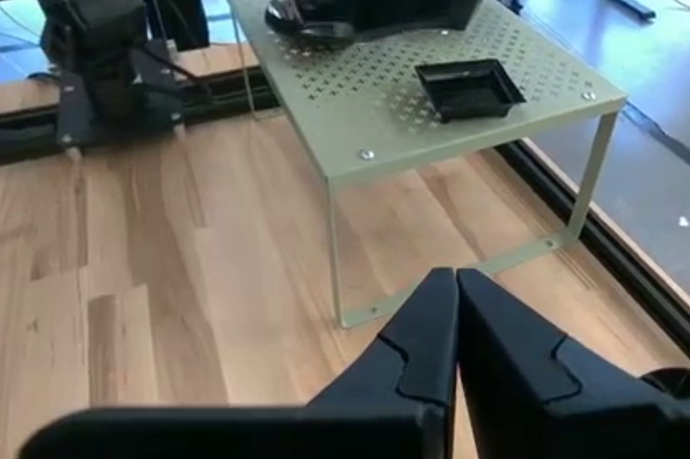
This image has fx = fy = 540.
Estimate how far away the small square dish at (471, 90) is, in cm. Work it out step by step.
True size: about 6.1 cm
Opposite edges: (427, 94), (516, 86)
Size in pixels = sqrt((516 - 427)^2 + (94 - 86)^2) = 89 px
Distance = focal length * true size / size in pixels = 540 * 6.1 / 89 = 37.0 cm
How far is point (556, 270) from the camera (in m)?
0.46
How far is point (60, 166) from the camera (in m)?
0.54
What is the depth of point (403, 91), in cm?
38.1
